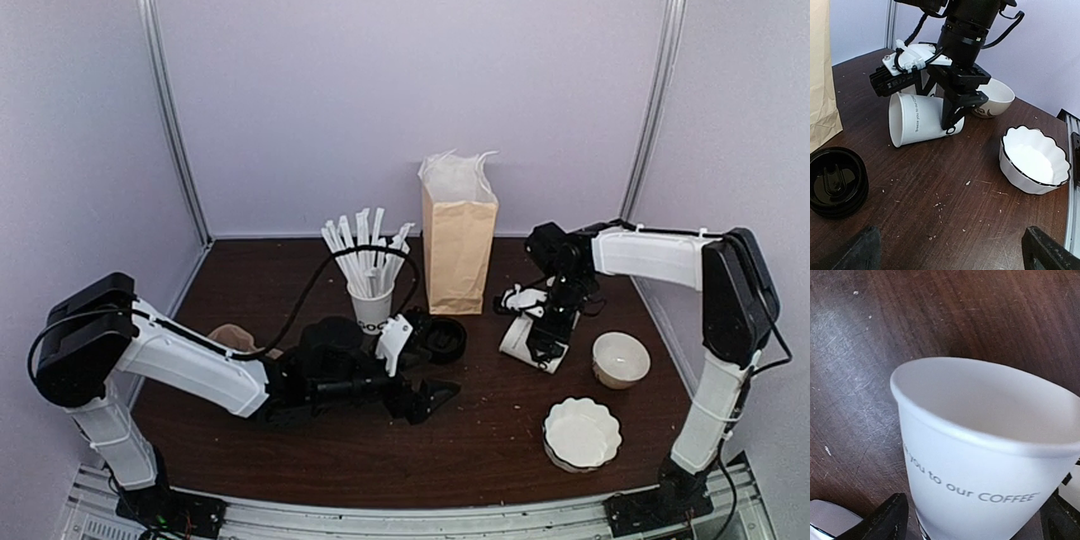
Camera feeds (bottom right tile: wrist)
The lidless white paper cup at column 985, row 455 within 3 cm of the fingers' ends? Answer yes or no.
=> No.
